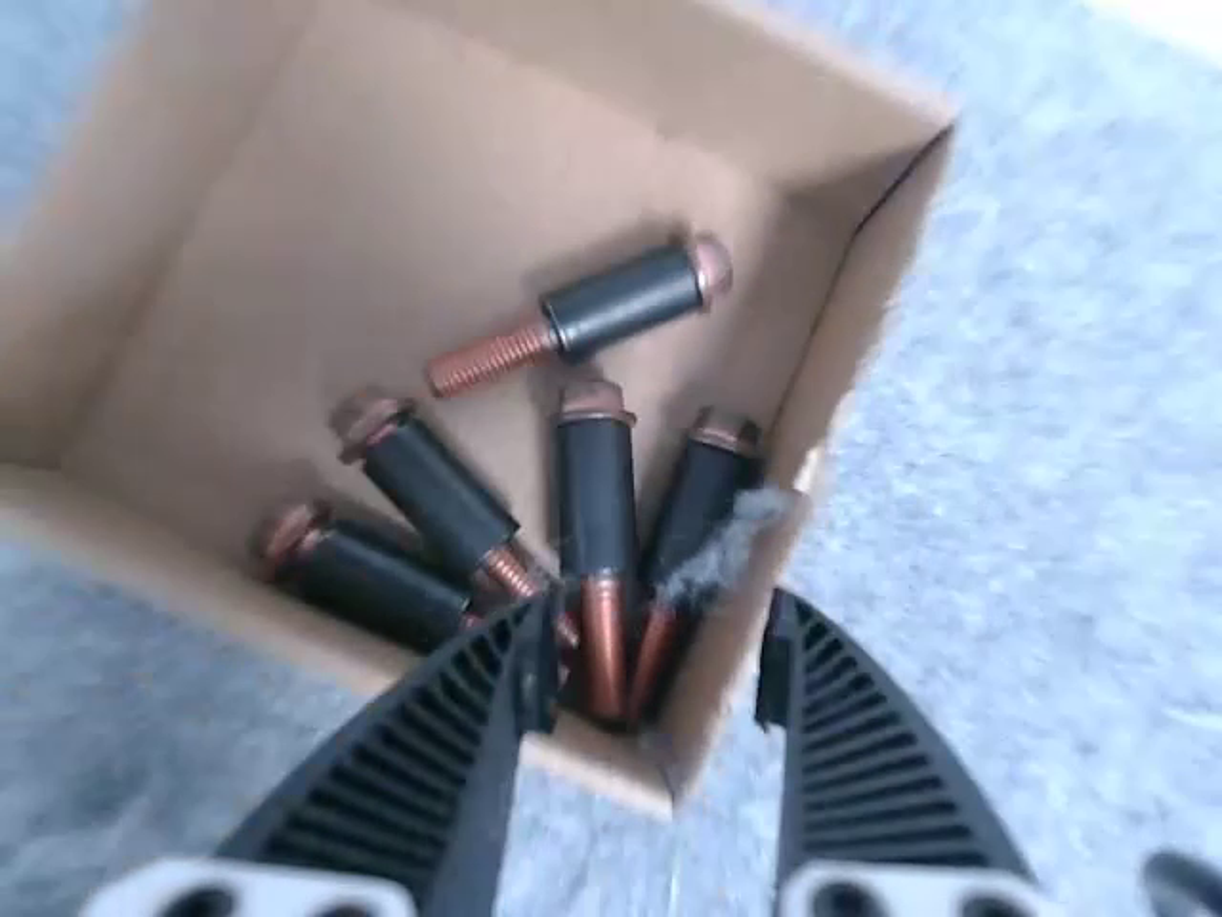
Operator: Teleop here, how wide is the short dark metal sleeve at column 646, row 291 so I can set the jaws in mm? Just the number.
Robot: 15
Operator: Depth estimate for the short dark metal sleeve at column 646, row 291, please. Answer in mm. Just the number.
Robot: 200
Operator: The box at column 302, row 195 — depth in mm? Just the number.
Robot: 213
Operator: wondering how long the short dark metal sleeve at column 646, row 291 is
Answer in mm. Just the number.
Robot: 35
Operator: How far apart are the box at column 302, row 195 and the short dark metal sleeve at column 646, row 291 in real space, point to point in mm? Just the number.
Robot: 89
